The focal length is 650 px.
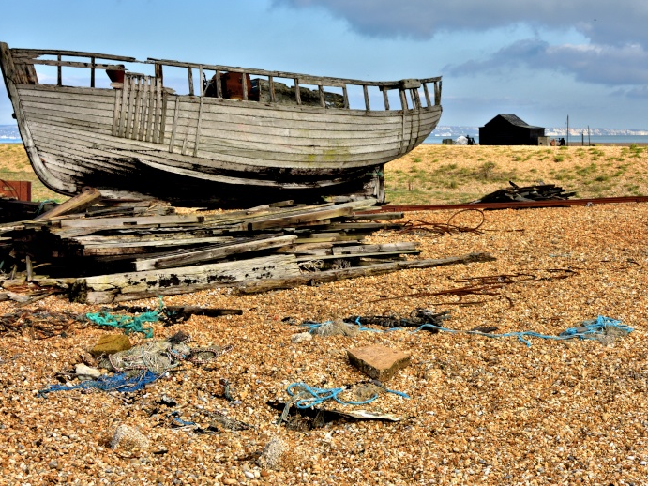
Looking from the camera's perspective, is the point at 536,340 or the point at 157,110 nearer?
the point at 536,340

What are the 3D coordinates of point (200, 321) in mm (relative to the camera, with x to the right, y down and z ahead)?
(-1792, 1137, 9658)

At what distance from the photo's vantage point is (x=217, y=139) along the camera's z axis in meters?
16.1

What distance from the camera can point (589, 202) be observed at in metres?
22.2

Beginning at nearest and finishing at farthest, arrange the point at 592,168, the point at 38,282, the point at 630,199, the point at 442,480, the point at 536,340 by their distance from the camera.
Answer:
the point at 442,480
the point at 536,340
the point at 38,282
the point at 630,199
the point at 592,168

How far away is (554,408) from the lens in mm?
6462

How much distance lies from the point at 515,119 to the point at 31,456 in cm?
6135

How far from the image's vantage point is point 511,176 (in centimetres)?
3429

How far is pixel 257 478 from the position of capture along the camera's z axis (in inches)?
211

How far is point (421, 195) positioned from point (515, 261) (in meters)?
16.6

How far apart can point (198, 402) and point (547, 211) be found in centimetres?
1680

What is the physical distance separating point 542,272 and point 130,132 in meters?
9.74

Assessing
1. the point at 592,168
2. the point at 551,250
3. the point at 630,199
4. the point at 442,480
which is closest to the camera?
the point at 442,480

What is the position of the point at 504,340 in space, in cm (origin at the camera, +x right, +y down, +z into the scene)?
(239, 128, 843)

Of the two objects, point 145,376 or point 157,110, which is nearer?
point 145,376

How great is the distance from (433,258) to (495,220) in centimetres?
642

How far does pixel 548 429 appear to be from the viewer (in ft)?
19.8

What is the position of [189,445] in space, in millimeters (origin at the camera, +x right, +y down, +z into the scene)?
(-1172, 1778, 5873)

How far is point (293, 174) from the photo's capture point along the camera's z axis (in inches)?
712

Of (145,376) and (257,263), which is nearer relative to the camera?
(145,376)

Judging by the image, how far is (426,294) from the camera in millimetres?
11043

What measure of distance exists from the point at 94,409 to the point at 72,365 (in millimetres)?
1402

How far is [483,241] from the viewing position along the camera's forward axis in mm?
15823
